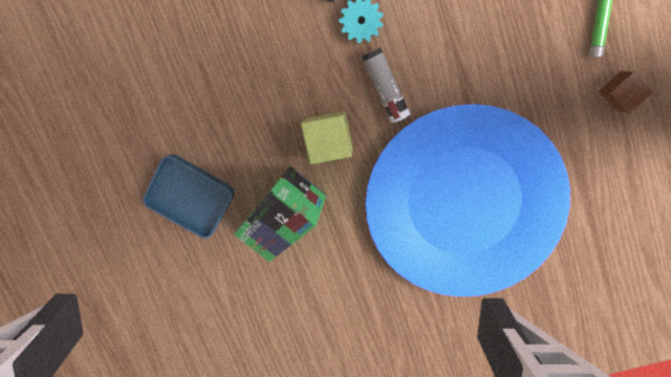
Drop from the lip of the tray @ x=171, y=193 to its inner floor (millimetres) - 9mm
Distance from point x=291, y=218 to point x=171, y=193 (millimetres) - 153mm
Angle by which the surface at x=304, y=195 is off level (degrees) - 90°
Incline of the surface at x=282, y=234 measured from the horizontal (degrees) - 45°
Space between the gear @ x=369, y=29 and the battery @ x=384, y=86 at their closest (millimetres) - 8mm
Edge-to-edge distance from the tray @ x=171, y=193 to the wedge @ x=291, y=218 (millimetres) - 18mm
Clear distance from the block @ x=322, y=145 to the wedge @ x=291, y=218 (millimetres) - 22mm
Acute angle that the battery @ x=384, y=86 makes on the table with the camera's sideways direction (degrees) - 64°
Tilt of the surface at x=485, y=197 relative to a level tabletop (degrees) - 0°
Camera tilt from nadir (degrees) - 15°
